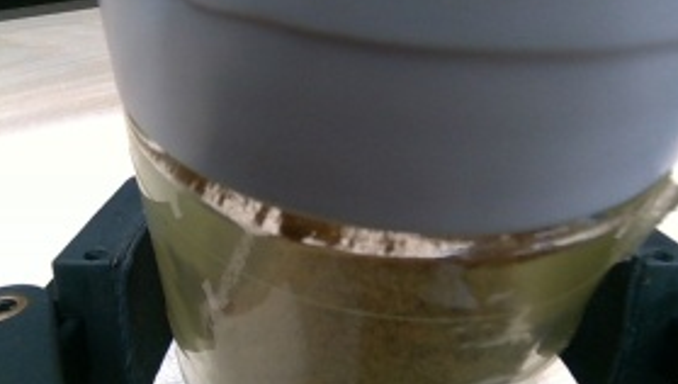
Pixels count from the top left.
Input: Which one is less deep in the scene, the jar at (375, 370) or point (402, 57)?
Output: point (402, 57)
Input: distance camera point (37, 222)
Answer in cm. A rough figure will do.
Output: roughly 18 cm
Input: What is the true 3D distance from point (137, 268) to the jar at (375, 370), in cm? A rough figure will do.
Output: roughly 4 cm
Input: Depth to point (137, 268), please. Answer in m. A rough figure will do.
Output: roughly 0.08 m
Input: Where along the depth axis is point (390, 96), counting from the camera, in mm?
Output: roughly 44 mm
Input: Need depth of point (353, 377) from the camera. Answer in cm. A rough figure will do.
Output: roughly 7 cm
